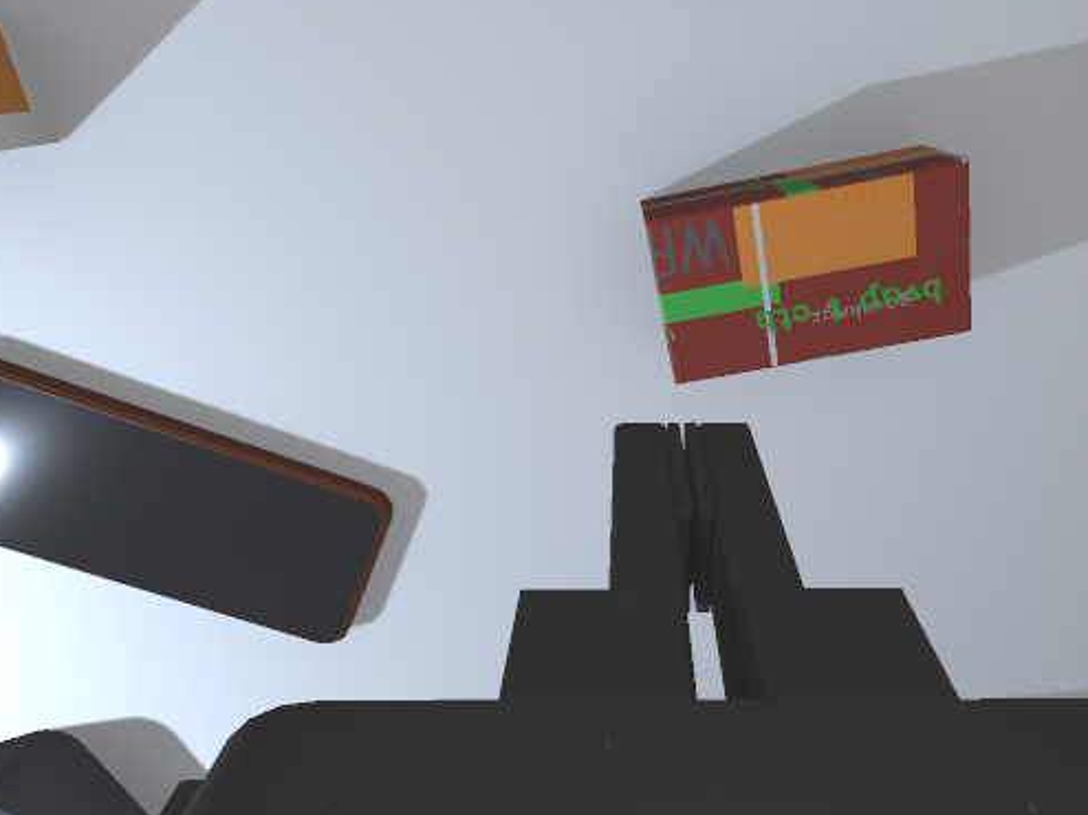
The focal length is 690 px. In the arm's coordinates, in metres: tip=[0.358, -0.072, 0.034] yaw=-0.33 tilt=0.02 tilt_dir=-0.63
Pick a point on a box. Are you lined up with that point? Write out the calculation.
Box: at (813, 263)
Going straight down, the gripper lands at: (653, 308)
Offset right in the image: about 0.041 m
Offset up in the image: about 0.022 m
Image right, in the arm's axes = (cos(yaw), sin(yaw)) = (cos(-0.33), sin(-0.33)) = (0.946, -0.324)
Image up, in the arm's axes = (-sin(yaw), cos(yaw)) = (0.324, 0.946)
Move = offset right * image right + offset up * image up = 0.041 * (0.946, -0.324) + 0.022 * (0.324, 0.946) = (0.046, 0.008) m
Target = tip + move = (0.358, -0.072) + (0.046, 0.008) = (0.404, -0.064) m
Distance to move = sqrt(0.046^2 + 0.008^2) = 0.047 m
Lined up (within 0.02 m)? 0.047 >= 0.02, so no
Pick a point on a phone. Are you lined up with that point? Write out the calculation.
Phone: at (150, 501)
Going straight down, the gripper lands at: (653, 308)
Offset right in the image: about -0.171 m
Offset up in the image: about -0.063 m
Image right, in the arm's axes = (cos(yaw), sin(yaw)) = (cos(-0.33), sin(-0.33)) = (0.946, -0.324)
Image up, in the arm's axes = (-sin(yaw), cos(yaw)) = (0.324, 0.946)
Move = offset right * image right + offset up * image up = -0.171 * (0.946, -0.324) + (-0.063) * (0.324, 0.946) = (-0.182, -0.004) m
Target = tip + move = (0.358, -0.072) + (-0.182, -0.004) = (0.176, -0.076) m
Distance to move = sqrt((-0.182)^2 + (-0.004)^2) = 0.182 m
Lined up (within 0.02 m)? 0.182 >= 0.02, so no
